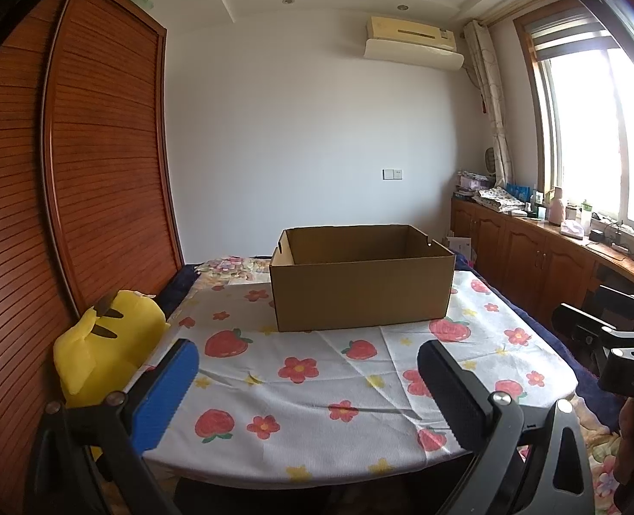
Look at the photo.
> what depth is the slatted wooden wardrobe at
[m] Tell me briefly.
The slatted wooden wardrobe sits 0.58 meters from the camera.
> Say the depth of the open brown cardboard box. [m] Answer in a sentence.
As far as I can tell, the open brown cardboard box is 0.40 meters from the camera.
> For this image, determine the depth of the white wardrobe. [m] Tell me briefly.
I can't spot any white wardrobe.
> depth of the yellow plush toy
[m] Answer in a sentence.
From where the picture was taken, the yellow plush toy is about 0.45 meters away.
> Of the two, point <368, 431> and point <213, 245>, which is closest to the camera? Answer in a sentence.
Checking point <368, 431> against point <213, 245>, the one with less depth is point <368, 431>.
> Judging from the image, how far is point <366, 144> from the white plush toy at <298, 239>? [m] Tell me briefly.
I don't see a white plush toy.
